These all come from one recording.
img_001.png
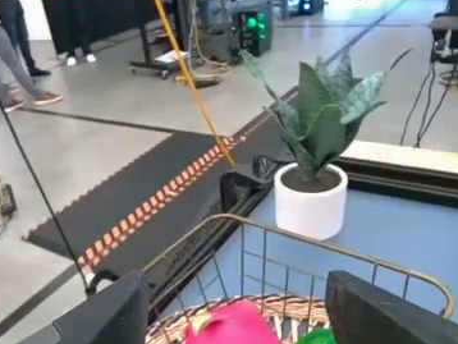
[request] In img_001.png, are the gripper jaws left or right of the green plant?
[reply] left
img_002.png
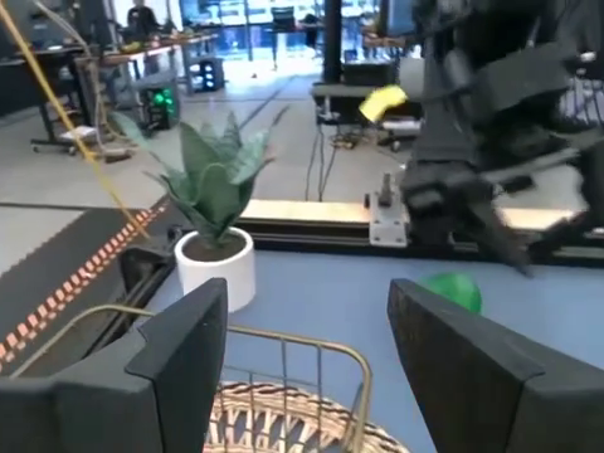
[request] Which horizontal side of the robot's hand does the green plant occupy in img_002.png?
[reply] left
